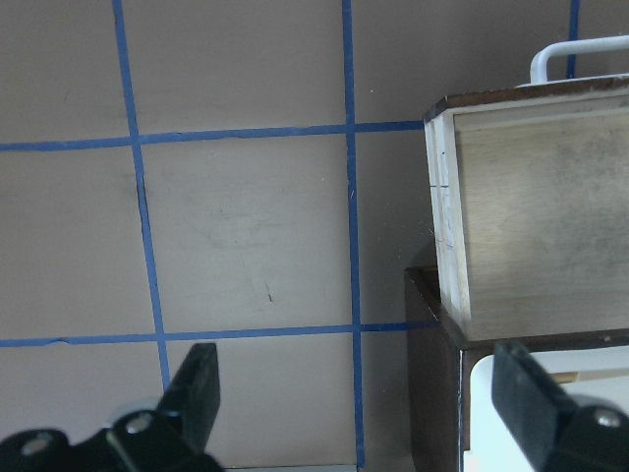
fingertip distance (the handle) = 34.9 cm
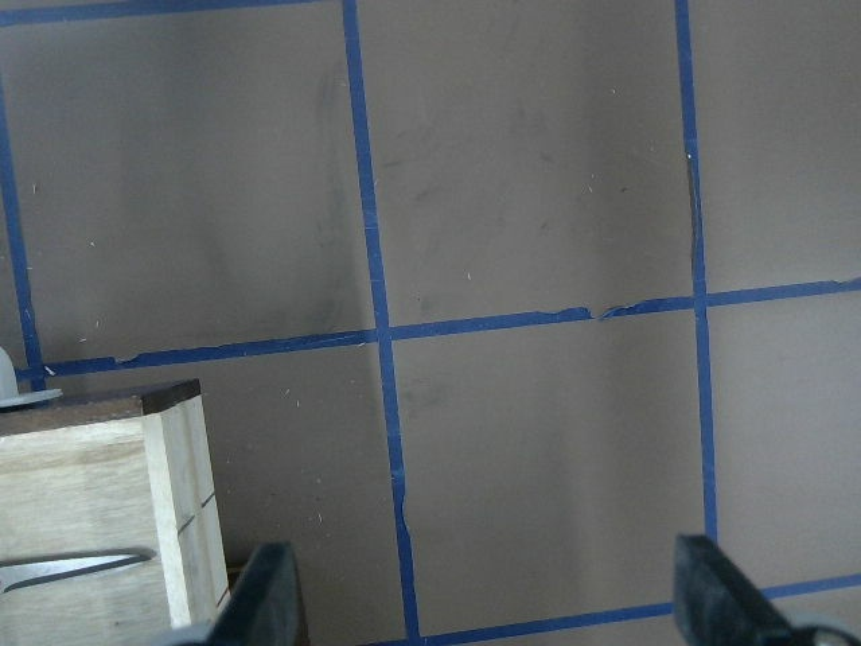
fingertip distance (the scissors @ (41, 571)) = 28.7 cm
